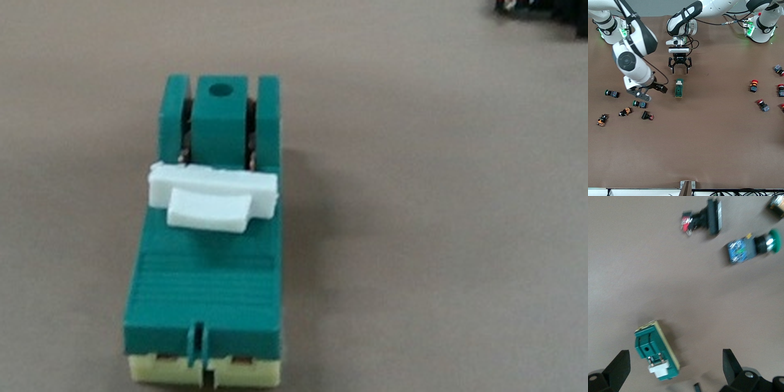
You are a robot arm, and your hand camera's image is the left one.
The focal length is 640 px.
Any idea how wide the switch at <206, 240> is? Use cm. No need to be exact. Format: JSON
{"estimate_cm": 4}
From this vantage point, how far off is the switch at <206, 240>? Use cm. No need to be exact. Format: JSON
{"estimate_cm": 19}
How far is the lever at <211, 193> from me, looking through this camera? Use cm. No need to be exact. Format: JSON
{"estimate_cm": 19}
